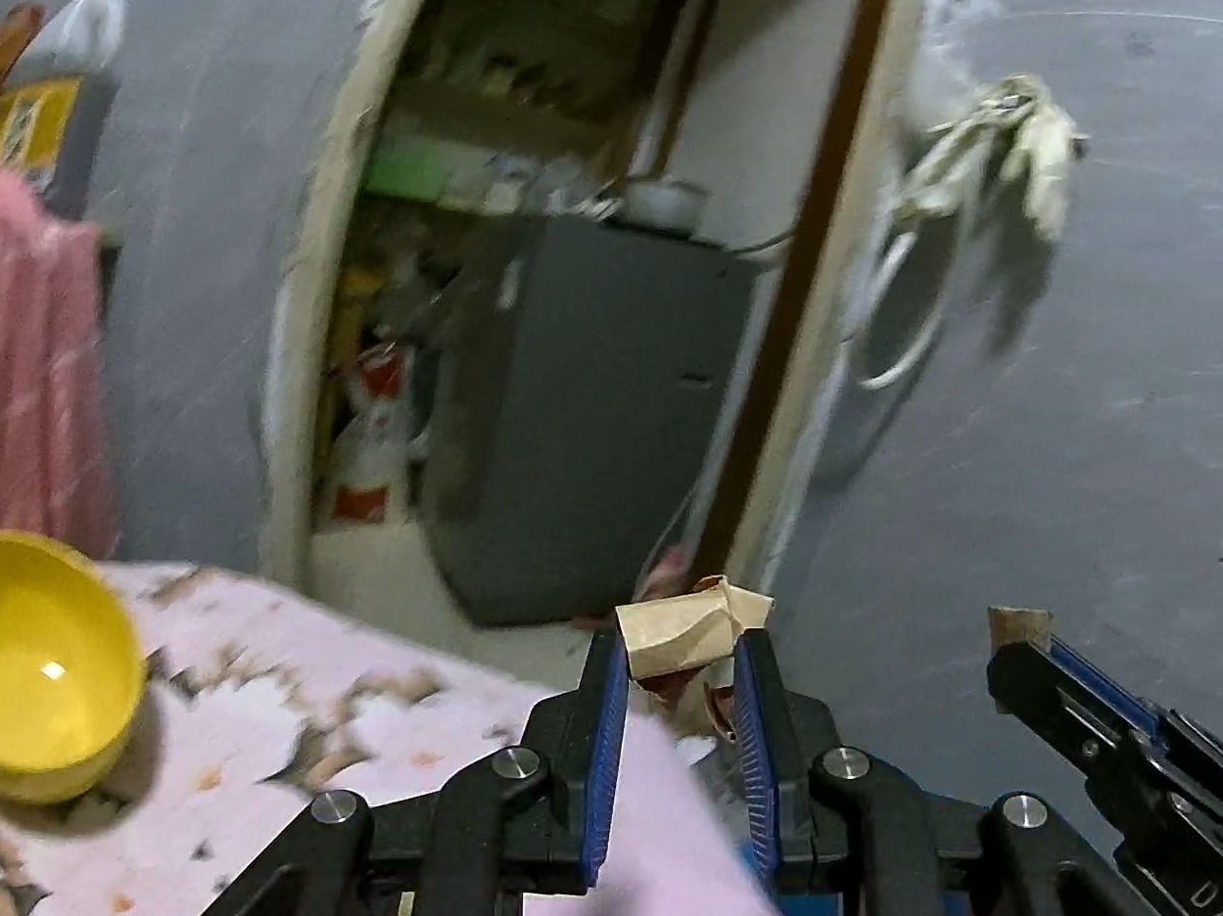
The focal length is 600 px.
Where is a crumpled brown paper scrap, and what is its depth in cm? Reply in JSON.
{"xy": [686, 631], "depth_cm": 14.8}
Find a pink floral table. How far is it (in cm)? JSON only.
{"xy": [329, 776], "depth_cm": 24.3}
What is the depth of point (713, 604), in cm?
15.6
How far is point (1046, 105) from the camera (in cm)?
57.8
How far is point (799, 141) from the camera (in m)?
1.144
